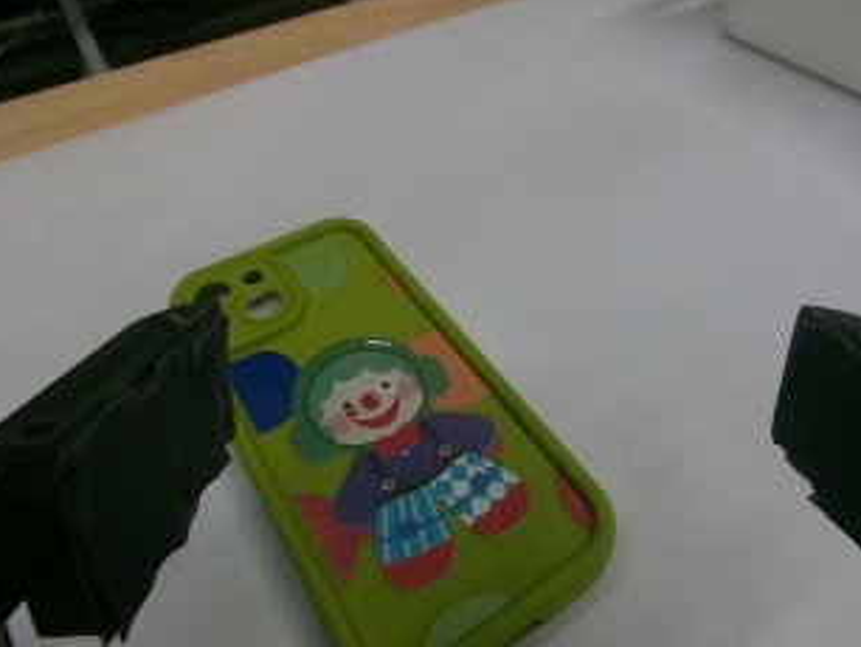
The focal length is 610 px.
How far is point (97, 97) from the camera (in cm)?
33.6
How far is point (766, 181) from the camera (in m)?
0.26
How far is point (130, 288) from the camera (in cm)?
22.1
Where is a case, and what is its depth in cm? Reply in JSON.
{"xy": [395, 448], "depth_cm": 16.8}
